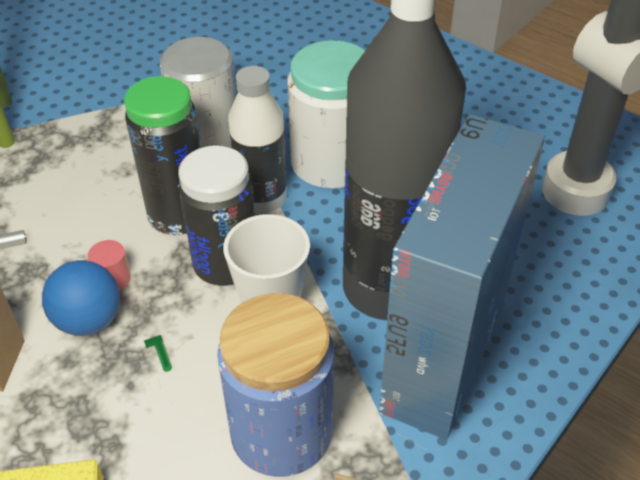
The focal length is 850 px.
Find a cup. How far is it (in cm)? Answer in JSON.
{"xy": [267, 256], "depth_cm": 76.6}
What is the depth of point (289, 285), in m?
0.711
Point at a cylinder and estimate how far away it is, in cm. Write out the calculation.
Position in the image: (112, 260)
Opposite edges: (95, 243), (130, 276)
Size in pixels = sqrt((130 - 95)**2 + (276 - 243)**2) = 48 px
Actual size ~ 4.4 cm
Distance from the camera = focal length * actual size / size in pixels = 850 * 4.4 / 48 = 77.9 cm
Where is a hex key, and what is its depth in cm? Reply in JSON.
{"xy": [160, 351], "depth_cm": 73.7}
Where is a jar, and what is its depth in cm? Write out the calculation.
Position in the image: (277, 383)
Opposite edges: (221, 385), (332, 385)
Size in pixels = 332 - 221 = 111 px
Actual size ~ 7.9 cm
Distance from the camera = focal length * actual size / size in pixels = 850 * 7.9 / 111 = 60.5 cm
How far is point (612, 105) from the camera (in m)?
0.766
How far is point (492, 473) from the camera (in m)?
0.666
